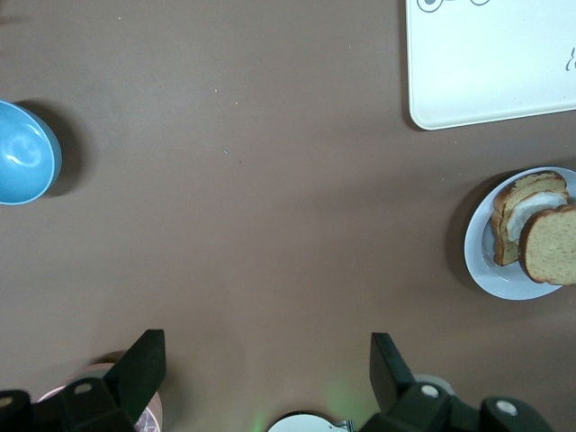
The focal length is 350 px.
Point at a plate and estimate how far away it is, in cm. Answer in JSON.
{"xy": [507, 283], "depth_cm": 57.2}
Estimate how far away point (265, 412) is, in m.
0.655
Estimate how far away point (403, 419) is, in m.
0.092
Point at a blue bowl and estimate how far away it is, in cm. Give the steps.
Position in the image: (31, 153)
Edge pixels: (31, 112), (31, 201)
Size in the image = 201 − 112 = 89 px
True size ≈ 11.8 cm
Distance = focal length × true size / size in the image = 350 × 11.8 / 89 = 46.4 cm
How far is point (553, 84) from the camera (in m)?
0.502
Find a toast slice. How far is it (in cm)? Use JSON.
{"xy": [546, 247], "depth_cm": 49.0}
